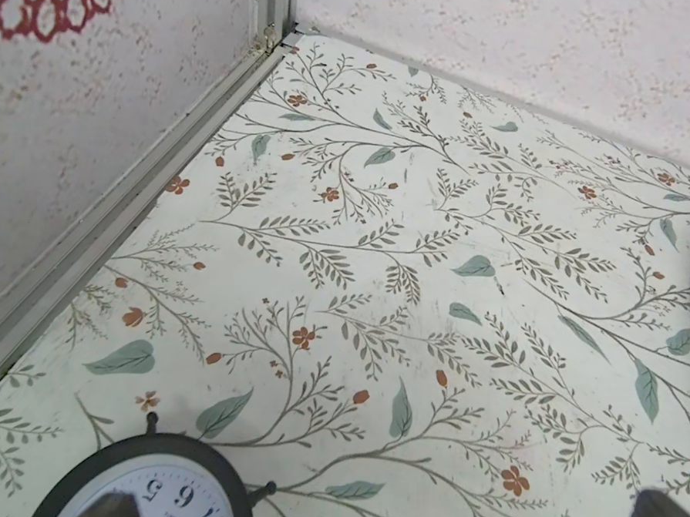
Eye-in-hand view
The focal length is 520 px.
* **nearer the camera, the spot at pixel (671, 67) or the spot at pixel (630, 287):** the spot at pixel (630, 287)
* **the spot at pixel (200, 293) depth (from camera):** 0.32 m
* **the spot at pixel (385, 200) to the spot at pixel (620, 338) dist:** 0.18 m
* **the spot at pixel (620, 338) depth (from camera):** 0.32 m
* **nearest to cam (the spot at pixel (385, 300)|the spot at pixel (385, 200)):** the spot at pixel (385, 300)
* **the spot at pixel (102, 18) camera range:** 0.35 m
